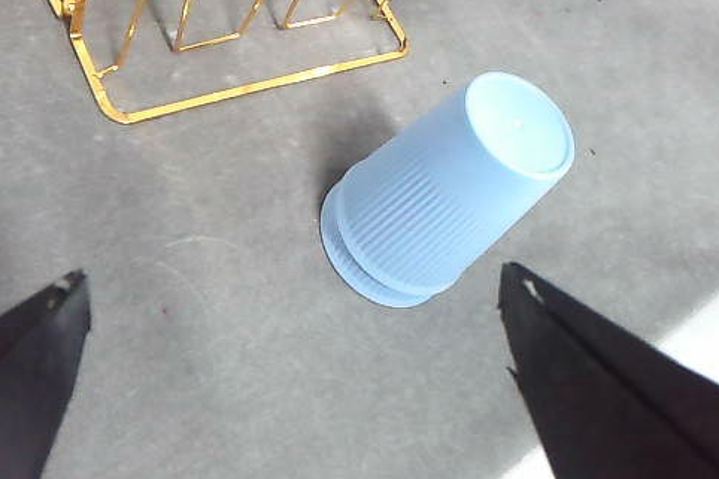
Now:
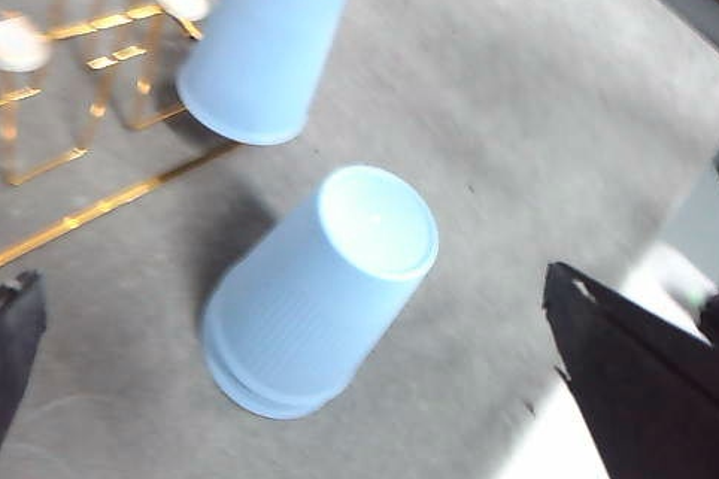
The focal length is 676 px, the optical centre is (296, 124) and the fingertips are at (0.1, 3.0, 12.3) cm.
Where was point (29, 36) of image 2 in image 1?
out of view
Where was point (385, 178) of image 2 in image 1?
[529, 88]
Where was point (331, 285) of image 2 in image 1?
[466, 172]
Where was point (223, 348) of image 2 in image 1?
[341, 226]
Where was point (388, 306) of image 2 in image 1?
[515, 204]
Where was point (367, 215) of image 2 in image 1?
[509, 117]
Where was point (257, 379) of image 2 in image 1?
[369, 259]
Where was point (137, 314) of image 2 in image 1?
[269, 184]
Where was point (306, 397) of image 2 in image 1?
[411, 286]
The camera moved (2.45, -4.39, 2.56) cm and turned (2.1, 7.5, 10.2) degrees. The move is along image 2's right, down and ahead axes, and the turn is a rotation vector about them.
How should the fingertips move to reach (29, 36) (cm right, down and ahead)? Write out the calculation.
Match in image 1: out of view, so can't triangulate
Depth ≈ 25.6 cm
Right of the camera = (x − centre x) × depth / focal length = (29 − 296) × 25.6 / 676 = -10.1 cm
Down from the camera = (y − centre y) × depth / focal length = (36 − 124) × 25.6 / 676 = -3.3 cm
From the fingertips = (right, down, depth) − fingertips = (-10.1, -3.3, 25.6) − (0.1, 3.0, 12.3) = (-10.2, -6.3, 13.3) cm
Between the fingers? no
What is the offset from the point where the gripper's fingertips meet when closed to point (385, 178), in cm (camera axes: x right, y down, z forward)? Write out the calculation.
Match in image 1: (529, 88)
Lens distortion: small
With the camera's turn undone = (529, 88) rotated by (-2.1, -7.5, -10.2) degrees = (426, 82)
Disparity in y = 82 − 178 = -96 px
Pixels from centre = 82 − 124 = -42 px
Depth = (focal length × move down − pixels from centre × move ahead) / disparity = (676 × (-4.39) − (-42) × 2.56) / (-96) = (-2967.64 − (-107.52)) / (-96) = -2860.12 / (-96) = 29.8 cm
Right of the camera = (x − centre x) × depth / focal length = (385 − 296) × 29.8 / 676 = 3.9 cm
Down from the camera = (y − centre y) × depth / focal length = (178 − 124) × 29.8 / 676 = 2.4 cm
From the fingertips = (right, down, depth) − fingertips = (3.9, 2.4, 29.8) − (0.1, 3.0, 12.3) = (3.8, -0.6, 17.5) cm
Between the fingers? no
